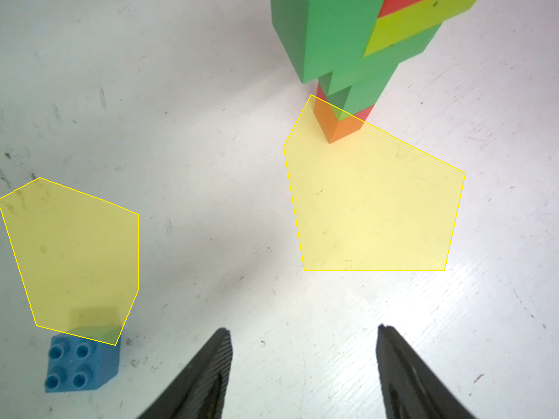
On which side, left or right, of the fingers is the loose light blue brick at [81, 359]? left
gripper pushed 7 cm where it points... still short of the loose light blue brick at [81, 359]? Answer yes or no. no
